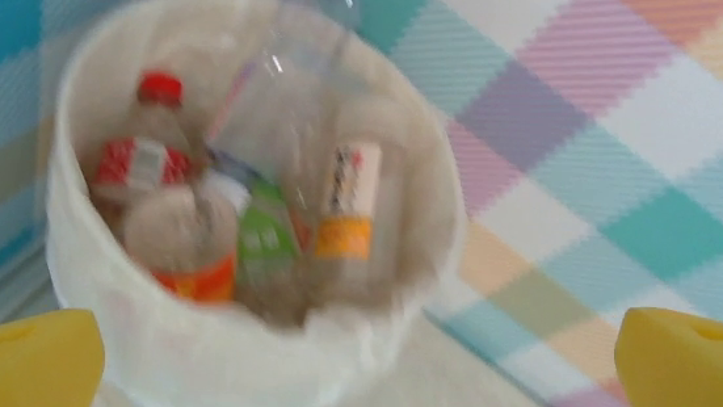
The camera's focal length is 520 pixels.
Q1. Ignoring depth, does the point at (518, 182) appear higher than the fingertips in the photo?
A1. Yes

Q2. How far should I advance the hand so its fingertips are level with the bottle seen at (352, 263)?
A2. Roughly 0.194m

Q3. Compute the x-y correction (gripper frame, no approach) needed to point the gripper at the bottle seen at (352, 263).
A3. Left 0.002m / down 0.142m

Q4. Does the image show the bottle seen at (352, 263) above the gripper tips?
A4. Yes

